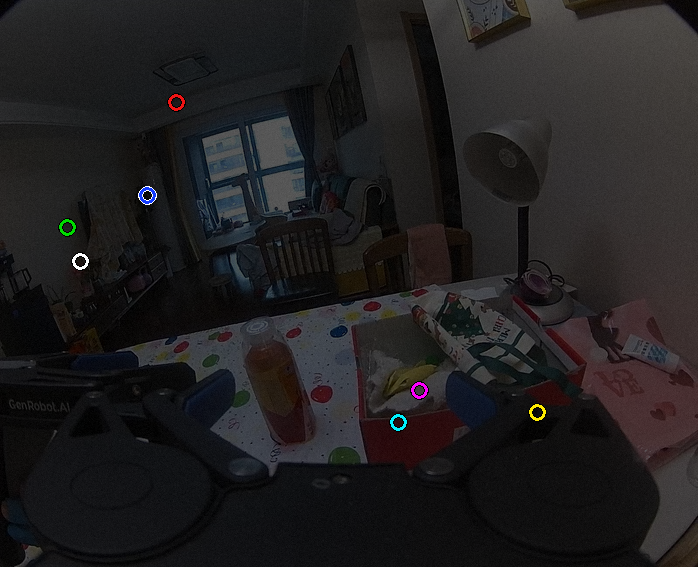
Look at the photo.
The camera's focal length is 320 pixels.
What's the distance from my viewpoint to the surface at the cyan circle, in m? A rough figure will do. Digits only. 0.3
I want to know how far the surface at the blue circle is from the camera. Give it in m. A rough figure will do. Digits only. 4.0
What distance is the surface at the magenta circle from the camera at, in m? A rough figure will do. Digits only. 0.4
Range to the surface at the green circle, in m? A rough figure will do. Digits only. 2.5
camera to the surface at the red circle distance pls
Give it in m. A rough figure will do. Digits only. 3.6
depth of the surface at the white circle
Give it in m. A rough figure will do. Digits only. 2.6
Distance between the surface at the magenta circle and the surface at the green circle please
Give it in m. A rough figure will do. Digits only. 3.8
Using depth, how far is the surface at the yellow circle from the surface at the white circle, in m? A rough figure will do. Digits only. 3.8
